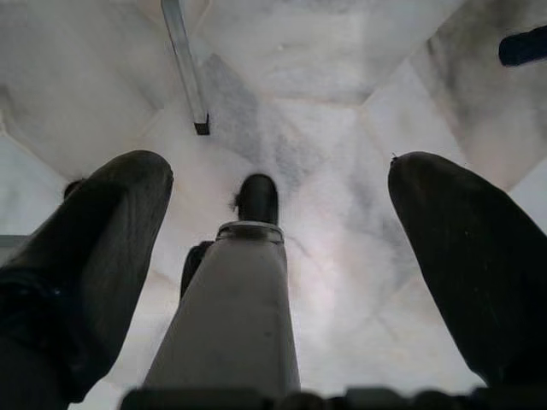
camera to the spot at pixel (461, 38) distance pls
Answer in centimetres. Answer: 60.3 centimeters
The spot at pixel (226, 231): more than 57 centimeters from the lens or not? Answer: Nope
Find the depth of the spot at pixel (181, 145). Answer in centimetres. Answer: 61.2 centimeters
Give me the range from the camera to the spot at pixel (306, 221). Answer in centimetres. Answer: 64.0 centimeters
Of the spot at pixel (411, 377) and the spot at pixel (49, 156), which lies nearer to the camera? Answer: The spot at pixel (49, 156)
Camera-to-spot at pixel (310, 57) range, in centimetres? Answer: 59.9 centimeters
